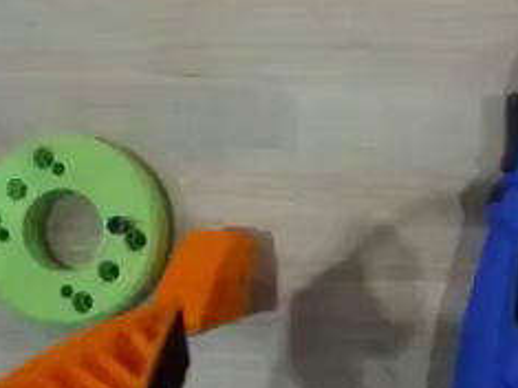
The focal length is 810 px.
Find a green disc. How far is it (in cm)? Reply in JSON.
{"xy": [56, 166], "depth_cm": 37.2}
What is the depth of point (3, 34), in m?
0.391
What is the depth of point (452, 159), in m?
0.375
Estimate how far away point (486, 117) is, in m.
0.374
